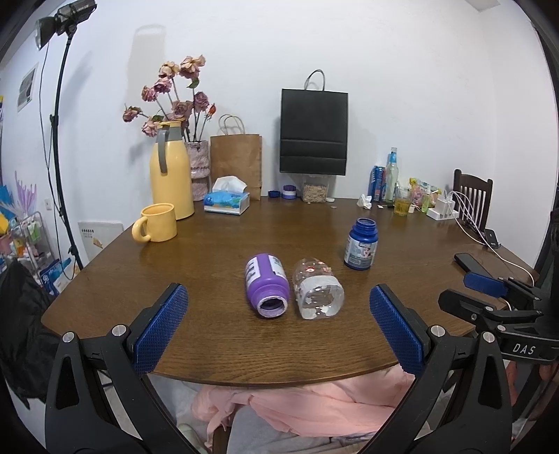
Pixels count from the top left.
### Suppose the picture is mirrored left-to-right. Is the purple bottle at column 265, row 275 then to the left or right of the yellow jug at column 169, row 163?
left

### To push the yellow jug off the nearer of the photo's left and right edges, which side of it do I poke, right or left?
right

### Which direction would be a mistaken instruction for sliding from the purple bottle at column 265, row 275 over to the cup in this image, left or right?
right

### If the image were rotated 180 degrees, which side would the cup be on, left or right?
right

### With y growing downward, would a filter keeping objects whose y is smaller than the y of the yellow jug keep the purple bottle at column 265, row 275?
no

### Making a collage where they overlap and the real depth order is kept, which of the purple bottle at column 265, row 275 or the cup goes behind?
the cup

